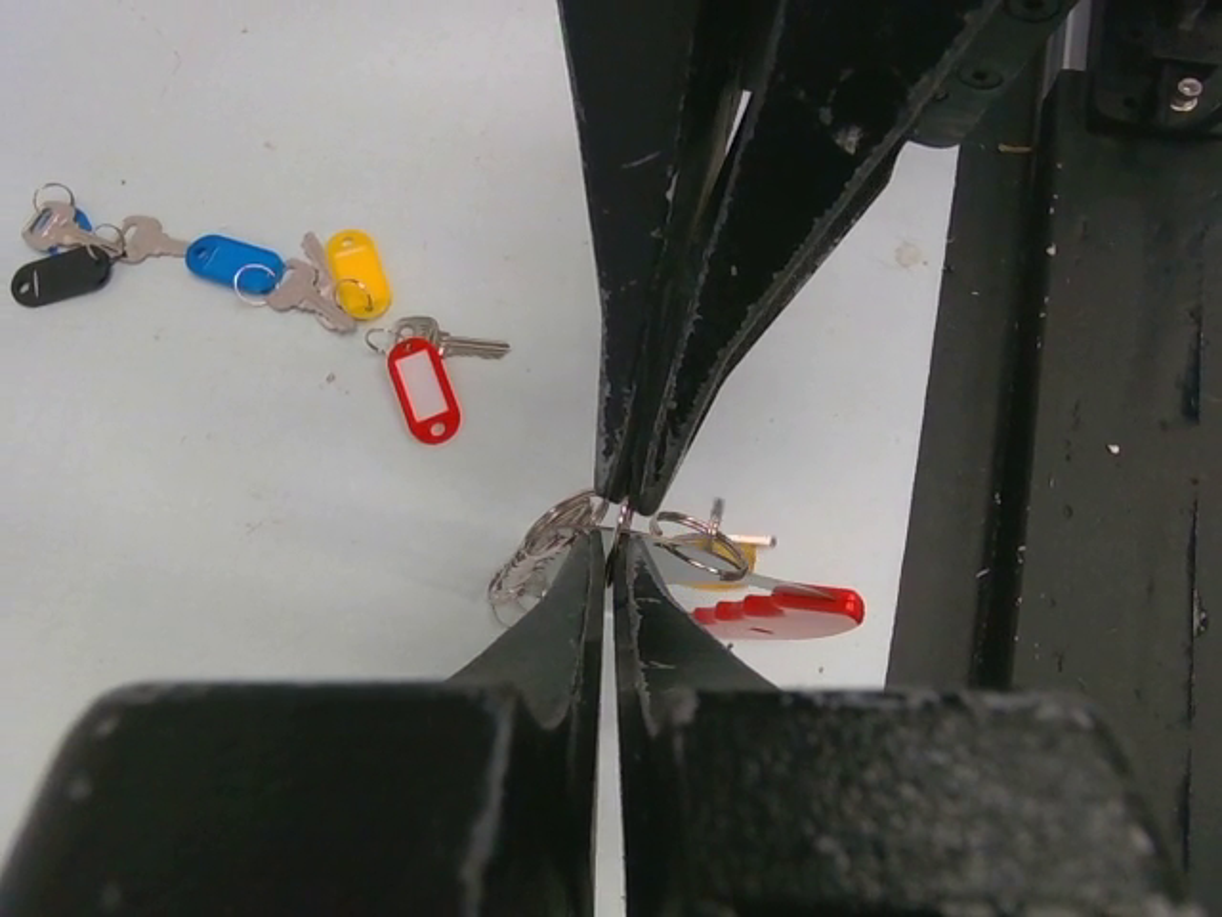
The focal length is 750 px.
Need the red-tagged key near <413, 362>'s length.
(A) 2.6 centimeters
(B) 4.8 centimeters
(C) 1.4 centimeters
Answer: B
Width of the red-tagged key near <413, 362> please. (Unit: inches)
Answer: 0.8 inches
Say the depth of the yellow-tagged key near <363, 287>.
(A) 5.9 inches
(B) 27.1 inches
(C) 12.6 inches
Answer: C
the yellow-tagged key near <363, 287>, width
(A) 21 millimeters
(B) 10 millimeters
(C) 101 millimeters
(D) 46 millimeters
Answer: A
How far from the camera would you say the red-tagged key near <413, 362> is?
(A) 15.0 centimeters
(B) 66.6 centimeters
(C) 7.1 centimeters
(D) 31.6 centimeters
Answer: D
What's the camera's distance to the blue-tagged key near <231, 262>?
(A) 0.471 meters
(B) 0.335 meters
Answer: B
